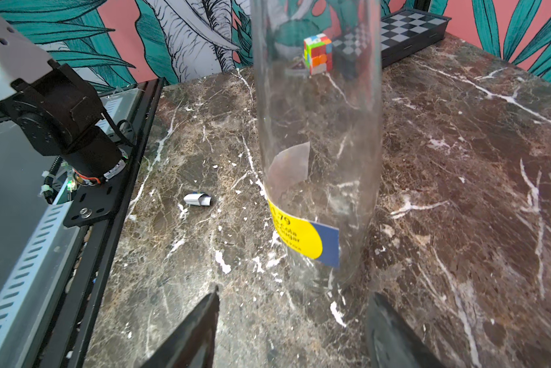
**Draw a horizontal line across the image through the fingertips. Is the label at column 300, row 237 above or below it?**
Above.

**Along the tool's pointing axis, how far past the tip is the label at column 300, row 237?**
Approx. 52 millimeters.

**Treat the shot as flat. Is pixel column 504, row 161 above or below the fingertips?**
Above.

